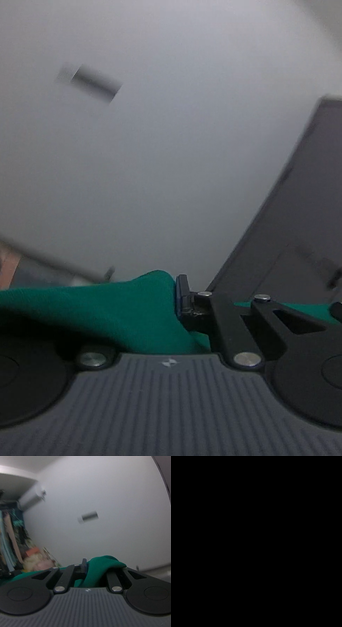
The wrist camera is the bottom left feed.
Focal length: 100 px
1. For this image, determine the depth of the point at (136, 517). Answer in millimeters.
1318 millimeters
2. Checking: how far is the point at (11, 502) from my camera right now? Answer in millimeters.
1600 millimeters
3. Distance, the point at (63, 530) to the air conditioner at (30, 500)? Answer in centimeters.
107.0 centimeters
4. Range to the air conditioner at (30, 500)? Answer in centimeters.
177.2 centimeters
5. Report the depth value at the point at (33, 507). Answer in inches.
75.6 inches
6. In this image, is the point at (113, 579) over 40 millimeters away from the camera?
yes
